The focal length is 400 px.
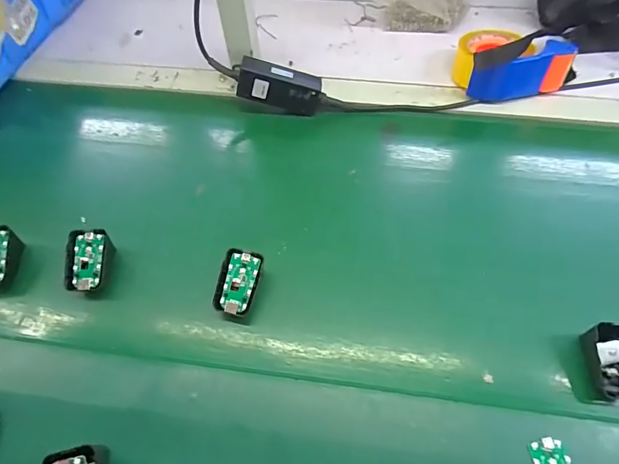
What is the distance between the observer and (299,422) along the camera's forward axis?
37.8 cm

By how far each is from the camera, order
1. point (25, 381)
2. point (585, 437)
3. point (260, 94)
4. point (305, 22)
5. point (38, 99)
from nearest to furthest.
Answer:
point (585, 437), point (25, 381), point (260, 94), point (38, 99), point (305, 22)

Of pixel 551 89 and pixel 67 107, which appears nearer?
pixel 551 89

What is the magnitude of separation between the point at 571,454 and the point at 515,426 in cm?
4.8

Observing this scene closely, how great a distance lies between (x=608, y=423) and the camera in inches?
14.40

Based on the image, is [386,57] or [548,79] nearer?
[548,79]

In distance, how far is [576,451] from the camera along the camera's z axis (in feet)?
1.169

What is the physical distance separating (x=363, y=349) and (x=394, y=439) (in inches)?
3.41

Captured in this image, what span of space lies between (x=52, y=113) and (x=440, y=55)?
0.649m

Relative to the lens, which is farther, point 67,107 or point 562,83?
point 67,107

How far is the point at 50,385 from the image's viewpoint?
402mm

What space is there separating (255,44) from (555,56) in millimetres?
420

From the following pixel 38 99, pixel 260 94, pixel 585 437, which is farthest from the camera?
pixel 38 99

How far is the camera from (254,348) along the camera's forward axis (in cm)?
41.7

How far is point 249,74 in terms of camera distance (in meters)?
0.544

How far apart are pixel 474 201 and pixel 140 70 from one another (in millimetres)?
565

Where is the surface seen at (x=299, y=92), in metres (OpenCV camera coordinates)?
(-0.014, -0.197, 0.560)

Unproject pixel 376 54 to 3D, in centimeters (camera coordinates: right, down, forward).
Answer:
(11.2, -29.8, 66.6)

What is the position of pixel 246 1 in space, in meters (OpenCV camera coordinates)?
(-0.081, -0.299, 0.516)

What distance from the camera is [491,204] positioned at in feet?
1.859

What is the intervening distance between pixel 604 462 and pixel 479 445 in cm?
10.8

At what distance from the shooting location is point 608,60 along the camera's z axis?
2.089 ft

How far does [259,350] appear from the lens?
416 millimetres
